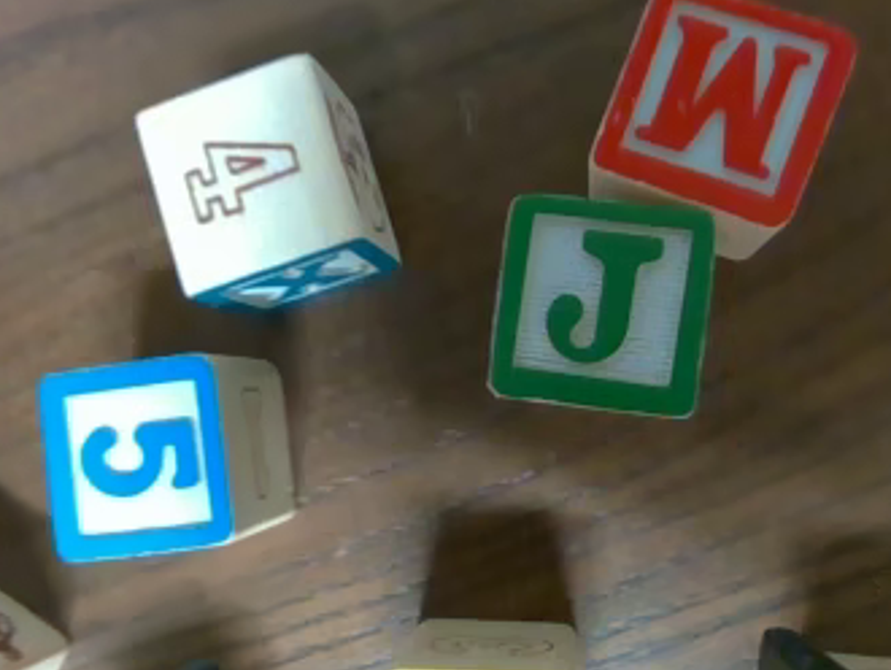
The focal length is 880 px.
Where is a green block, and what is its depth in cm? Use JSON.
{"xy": [606, 260], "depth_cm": 12.7}
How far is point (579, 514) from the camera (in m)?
0.159
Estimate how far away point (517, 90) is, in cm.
16.1
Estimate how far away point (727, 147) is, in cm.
12.8
